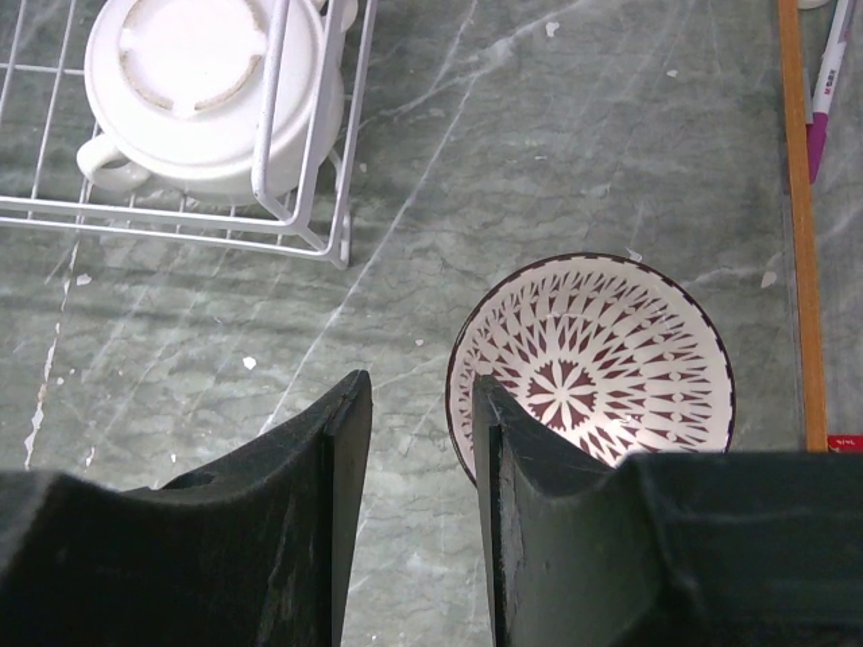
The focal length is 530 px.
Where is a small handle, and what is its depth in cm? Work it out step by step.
Location: (97, 154)
Edge pixels: (83, 146), (134, 188)
Size in the image = sqrt((134 - 83)^2 + (188 - 146)^2) = 66 px
Actual size: about 2.9 cm
Depth = focal length * actual size / size in the image = 530 * 2.9 / 66 = 23.3 cm
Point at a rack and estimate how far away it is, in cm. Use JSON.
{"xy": [304, 223], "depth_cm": 20.8}
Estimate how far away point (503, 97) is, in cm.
31.4
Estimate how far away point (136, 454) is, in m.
0.299
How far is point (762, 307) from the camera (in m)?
0.298
